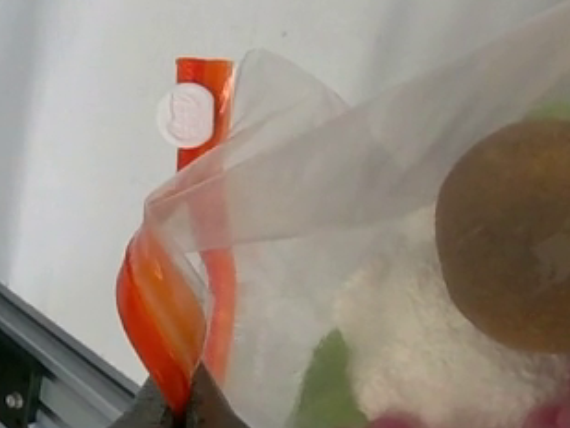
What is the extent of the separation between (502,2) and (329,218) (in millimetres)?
116

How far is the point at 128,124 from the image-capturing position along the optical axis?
0.469 metres

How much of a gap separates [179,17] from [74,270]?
19.3 centimetres

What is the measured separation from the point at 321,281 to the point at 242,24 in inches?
6.50

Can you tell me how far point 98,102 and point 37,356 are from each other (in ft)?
0.658

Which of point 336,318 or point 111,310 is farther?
point 111,310

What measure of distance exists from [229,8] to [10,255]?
0.914 ft

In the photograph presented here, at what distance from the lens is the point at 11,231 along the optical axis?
1.826 feet

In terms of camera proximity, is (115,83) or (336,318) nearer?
(336,318)

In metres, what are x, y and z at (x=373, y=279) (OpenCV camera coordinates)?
(0.036, 0.028, 0.319)

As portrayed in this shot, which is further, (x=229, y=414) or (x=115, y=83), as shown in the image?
(x=115, y=83)

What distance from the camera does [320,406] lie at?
30.0 cm

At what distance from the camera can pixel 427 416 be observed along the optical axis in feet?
0.911

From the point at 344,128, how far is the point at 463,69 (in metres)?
0.058

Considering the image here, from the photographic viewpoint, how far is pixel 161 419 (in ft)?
0.348

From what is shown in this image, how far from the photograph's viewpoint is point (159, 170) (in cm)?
45.4

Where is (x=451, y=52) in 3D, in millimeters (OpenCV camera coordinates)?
(71, -72, 345)

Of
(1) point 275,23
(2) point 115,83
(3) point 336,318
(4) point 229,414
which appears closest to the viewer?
(4) point 229,414

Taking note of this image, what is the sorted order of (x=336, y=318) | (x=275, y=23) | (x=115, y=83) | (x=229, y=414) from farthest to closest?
(x=115, y=83) > (x=275, y=23) > (x=336, y=318) > (x=229, y=414)

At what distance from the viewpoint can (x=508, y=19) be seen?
1.085 ft

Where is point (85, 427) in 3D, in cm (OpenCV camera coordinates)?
(-14.7, 15.4, 50.4)

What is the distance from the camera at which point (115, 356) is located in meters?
0.488

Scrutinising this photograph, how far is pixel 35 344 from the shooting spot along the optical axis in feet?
1.741
